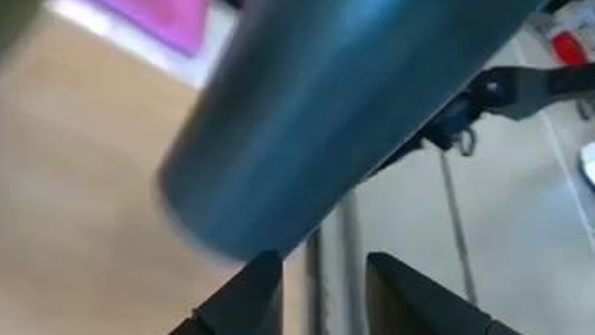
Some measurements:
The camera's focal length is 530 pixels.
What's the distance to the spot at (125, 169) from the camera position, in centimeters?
22
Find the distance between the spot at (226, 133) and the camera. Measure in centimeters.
16
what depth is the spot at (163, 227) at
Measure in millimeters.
224
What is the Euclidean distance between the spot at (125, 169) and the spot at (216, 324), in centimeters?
17
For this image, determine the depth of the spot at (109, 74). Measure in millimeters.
244
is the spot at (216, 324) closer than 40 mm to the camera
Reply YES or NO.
NO
